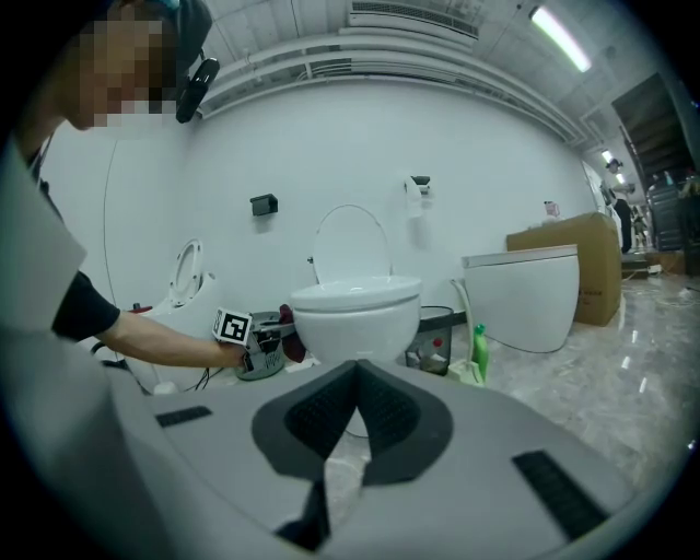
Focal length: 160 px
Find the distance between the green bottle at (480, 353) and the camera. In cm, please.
About 46.6 cm.
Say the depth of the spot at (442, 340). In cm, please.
59.8 cm from the camera.
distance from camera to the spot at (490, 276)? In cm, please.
About 75.7 cm.
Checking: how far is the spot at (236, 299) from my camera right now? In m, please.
It's 1.106 m away.
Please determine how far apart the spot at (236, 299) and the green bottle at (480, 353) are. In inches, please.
About 59.2 in.
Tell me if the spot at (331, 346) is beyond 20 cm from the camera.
yes
